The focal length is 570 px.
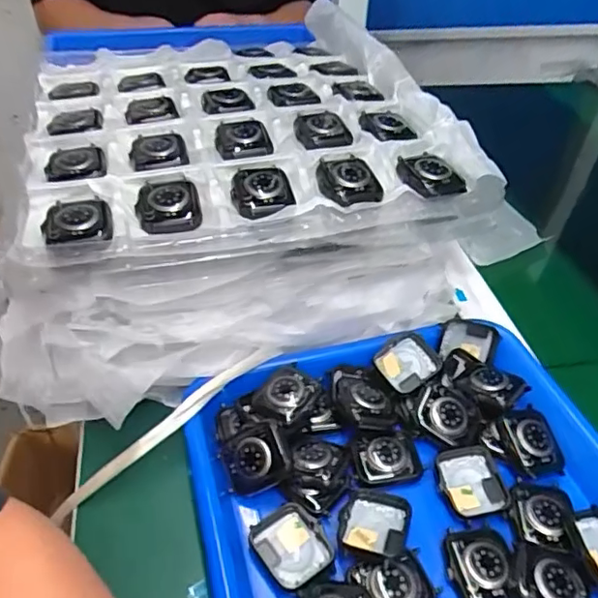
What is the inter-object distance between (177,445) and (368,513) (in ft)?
0.410

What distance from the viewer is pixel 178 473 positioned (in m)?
0.367

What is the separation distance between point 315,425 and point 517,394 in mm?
136

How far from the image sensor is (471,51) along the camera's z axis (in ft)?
4.894

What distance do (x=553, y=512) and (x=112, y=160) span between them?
0.360 meters

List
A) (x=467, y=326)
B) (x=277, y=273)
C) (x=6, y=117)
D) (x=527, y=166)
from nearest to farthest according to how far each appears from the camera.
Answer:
(x=277, y=273), (x=467, y=326), (x=527, y=166), (x=6, y=117)

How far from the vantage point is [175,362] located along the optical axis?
14.28 inches

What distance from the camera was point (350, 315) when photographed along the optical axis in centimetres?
40.9

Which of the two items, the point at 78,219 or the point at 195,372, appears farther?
the point at 195,372

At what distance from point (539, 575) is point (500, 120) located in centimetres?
81.1

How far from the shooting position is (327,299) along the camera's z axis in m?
0.399

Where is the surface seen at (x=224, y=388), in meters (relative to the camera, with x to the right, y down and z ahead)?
(-0.050, 0.060, 0.384)

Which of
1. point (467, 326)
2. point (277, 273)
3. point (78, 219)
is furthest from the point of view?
point (467, 326)

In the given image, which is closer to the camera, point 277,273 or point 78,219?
point 78,219

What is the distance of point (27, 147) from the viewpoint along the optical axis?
1.333 feet

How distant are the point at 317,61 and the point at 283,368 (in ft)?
1.033

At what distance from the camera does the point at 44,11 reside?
1239mm

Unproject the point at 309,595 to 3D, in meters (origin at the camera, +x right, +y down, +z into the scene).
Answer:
(0.005, 0.156, 0.303)

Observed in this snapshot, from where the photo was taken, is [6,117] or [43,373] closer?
[43,373]

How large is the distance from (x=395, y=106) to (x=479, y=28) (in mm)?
1125

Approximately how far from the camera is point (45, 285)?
348 millimetres

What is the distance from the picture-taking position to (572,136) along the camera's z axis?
3.081ft

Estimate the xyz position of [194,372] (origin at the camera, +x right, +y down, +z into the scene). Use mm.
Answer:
(-70, 49, 383)
